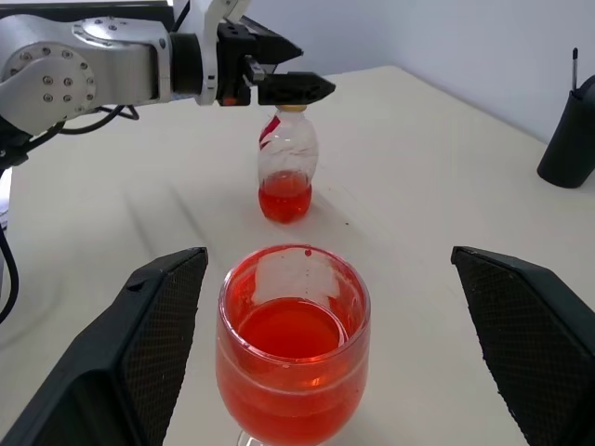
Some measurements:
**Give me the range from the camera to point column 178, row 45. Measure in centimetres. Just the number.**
29.5

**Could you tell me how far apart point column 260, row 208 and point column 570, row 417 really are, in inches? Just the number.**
16.2

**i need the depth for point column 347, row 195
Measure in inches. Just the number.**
19.3

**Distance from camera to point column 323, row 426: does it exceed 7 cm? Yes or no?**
yes

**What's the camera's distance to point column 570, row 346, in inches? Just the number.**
2.4

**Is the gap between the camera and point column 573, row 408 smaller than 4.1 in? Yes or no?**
yes

